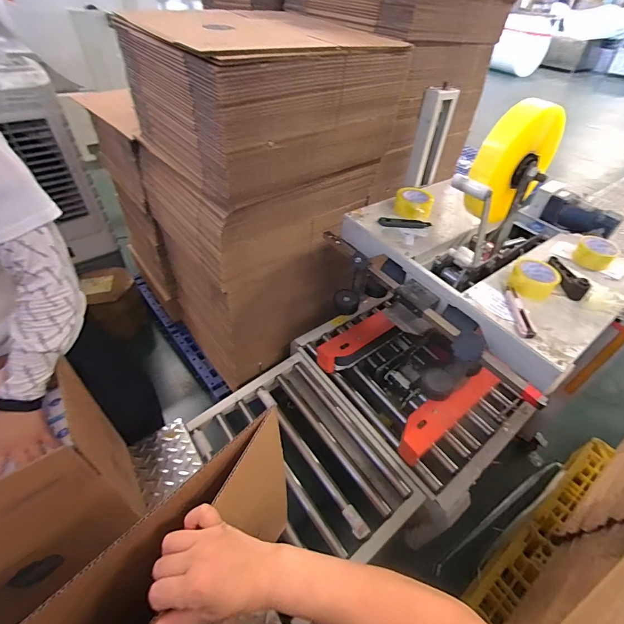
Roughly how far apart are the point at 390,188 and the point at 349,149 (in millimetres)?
320

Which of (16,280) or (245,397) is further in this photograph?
(245,397)

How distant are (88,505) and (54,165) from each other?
145.7cm

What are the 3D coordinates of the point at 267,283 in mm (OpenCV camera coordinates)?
(-143, -97, 1150)

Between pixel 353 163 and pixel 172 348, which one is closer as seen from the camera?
pixel 353 163

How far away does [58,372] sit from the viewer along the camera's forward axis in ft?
2.121

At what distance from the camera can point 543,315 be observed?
29.20 inches

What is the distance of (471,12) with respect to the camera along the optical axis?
102.9 cm

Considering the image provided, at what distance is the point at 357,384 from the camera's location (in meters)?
1.181

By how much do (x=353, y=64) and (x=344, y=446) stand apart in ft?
3.505

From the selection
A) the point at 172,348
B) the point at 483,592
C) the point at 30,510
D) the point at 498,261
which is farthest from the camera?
the point at 172,348

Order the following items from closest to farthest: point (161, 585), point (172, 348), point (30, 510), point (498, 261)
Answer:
1. point (161, 585)
2. point (30, 510)
3. point (498, 261)
4. point (172, 348)

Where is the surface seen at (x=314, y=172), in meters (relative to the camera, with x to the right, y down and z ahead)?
(0.011, -0.410, 0.996)

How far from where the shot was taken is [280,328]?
133.9 cm

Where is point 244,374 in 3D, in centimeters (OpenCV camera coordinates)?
(-25.7, 24.4, 136.9)

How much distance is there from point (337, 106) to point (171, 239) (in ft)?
2.638

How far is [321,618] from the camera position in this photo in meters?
0.325

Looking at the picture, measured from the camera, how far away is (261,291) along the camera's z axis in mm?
1154

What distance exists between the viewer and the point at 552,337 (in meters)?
0.687

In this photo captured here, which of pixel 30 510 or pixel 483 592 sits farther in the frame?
pixel 483 592

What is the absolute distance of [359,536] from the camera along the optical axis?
0.851 m

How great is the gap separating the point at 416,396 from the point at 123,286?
4.384ft

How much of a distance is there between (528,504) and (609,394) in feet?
2.961
